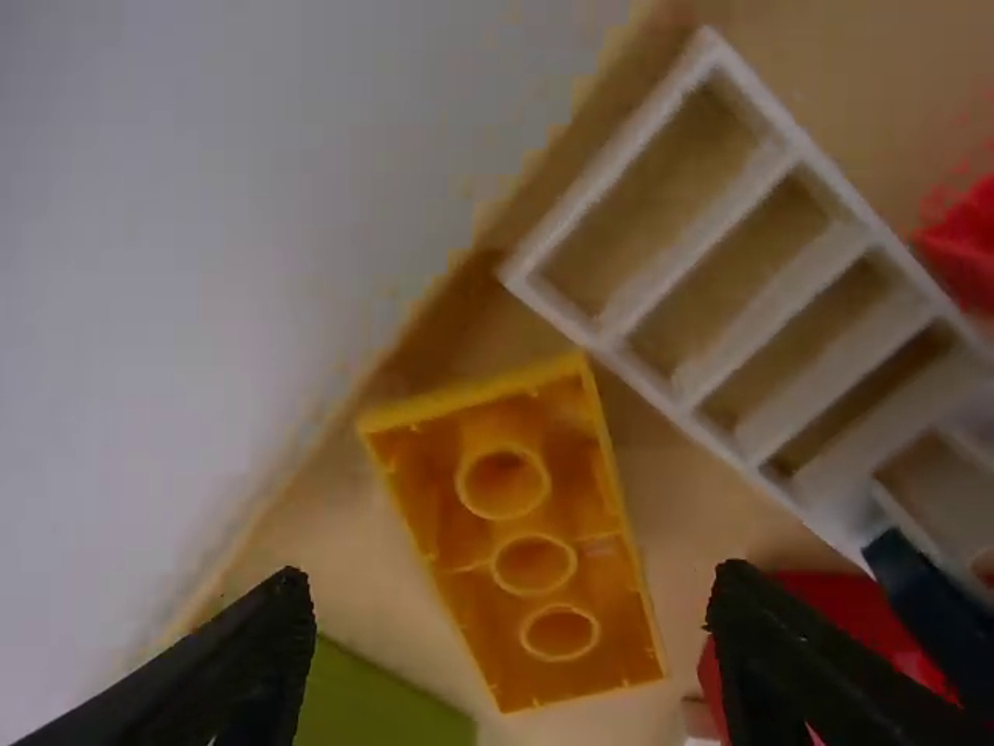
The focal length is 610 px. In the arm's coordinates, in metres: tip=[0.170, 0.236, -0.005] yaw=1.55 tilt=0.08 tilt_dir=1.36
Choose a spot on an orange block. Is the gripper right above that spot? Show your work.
Orange block: pixel (547, 536)
Where the gripper would land: (512, 586)
Error right in the picture ≈ 0.006 m
Error up in the picture ≈ 0.009 m
Picture right, in the arm's axes = (cos(yaw), sin(yaw)) = (cos(1.55), sin(1.55)) = (0.021, 1.000)
Picture up, in the arm's axes = (-sin(yaw), cos(yaw)) = (-1.000, 0.021)
Move = error right × picture right + error up × picture up = 0.006 × (0.021, 1.000) + 0.009 × (-1.000, 0.021) = (-0.009, 0.006) m
Goal = tip + move = (0.170, 0.236) + (-0.009, 0.006) = (0.161, 0.242) m
Distance to move = √((-0.009)² + 0.006²) = 0.011 m
Lined up (within 0.02 m)? 0.011 < 0.02, so yes
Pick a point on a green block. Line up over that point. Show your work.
Green block: pixel (375, 701)
Where the gripper would land: (512, 586)
Error right in the picture ≈ -0.029 m
Error up in the picture ≈ -0.052 m
Picture right, in the arm's axes = (cos(yaw), sin(yaw)) = (cos(1.55), sin(1.55)) = (0.021, 1.000)
Picture up, in the arm's axes = (-sin(yaw), cos(yaw)) = (-1.000, 0.021)
Move = error right × picture right + error up × picture up = -0.029 × (0.021, 1.000) + (-0.052) × (-1.000, 0.021) = (0.051, -0.030) m
Goal = tip + move = (0.170, 0.236) + (0.051, -0.030) = (0.221, 0.206) m
Distance to move = √(0.051² + (-0.030)²) = 0.059 m
Lined up before the move (within 0.02 m)? 0.059 ≥ 0.02, so no
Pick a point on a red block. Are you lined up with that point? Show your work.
Red block: pixel (864, 611)
Where the gripper would land: (512, 586)
Error right in the picture ≈ 0.075 m
Error up in the picture ≈ -0.025 m
Picture right, in the arm's axes = (cos(yaw), sin(yaw)) = (cos(1.55), sin(1.55)) = (0.021, 1.000)
Picture up, in the arm's axes = (-sin(yaw), cos(yaw)) = (-1.000, 0.021)
Move = error right × picture right + error up × picture up = 0.075 × (0.021, 1.000) + (-0.025) × (-1.000, 0.021) = (0.027, 0.074) m
Goal = tip + move = (0.170, 0.236) + (0.027, 0.074) = (0.197, 0.310) m
Distance to move = √(0.027² + 0.074²) = 0.079 m
Lined up (within 0.02 m)? 0.079 ≥ 0.02, so no
